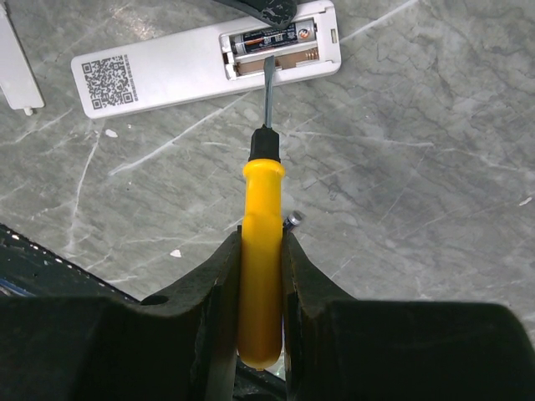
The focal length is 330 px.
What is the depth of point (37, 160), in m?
0.239
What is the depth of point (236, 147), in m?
0.223
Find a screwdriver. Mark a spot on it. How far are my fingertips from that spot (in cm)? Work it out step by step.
Where the fingertips would meet: at (261, 239), depth ≈ 14.9 cm
Screwdriver: at (261, 284), depth ≈ 8.8 cm
Forward = object depth − fingertip depth = 8.8 − 14.9 = -6.1 cm
Right of the fingertips ≈ 0.2 cm
Down from the fingertips ≈ 0.4 cm
Distance = √(forward² + right² + down²) = √((-6.1)² + 0.2² + 0.4²) = 6.1 cm
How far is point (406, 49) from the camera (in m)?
0.187
